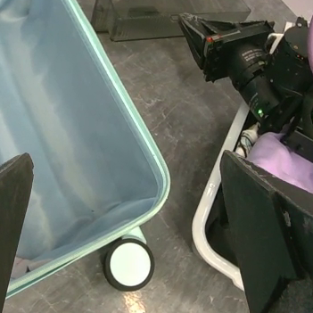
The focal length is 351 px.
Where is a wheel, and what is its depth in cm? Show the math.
Pixel: (129, 264)
Edge pixels: (105, 275), (151, 252)
Span in the image = sqrt((151 - 105)^2 + (275 - 252)^2) = 51 px
Actual span ≈ 5.8 cm
Distance from the camera = focal length * actual span / span in the image = 351 * 5.8 / 51 = 39.9 cm
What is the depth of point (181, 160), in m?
0.53
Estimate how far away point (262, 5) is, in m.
0.79
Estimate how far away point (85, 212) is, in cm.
43.9
